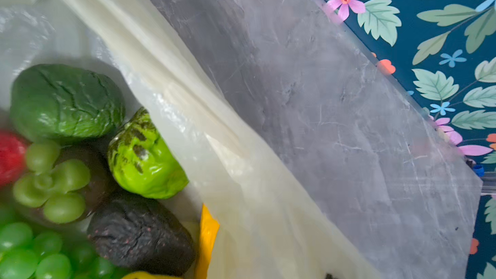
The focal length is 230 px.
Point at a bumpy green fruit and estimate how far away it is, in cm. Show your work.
Location: (147, 172)
Edges: (121, 128), (163, 198)
Size in pixels = √((163 − 121)² + (198 − 128)²) = 82 px
Physical size ≈ 5.9 cm
Depth = focal length × physical size / size in pixels = 230 × 5.9 / 82 = 16.5 cm
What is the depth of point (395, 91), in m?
0.37
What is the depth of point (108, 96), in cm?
17.3
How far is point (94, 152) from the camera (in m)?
0.17
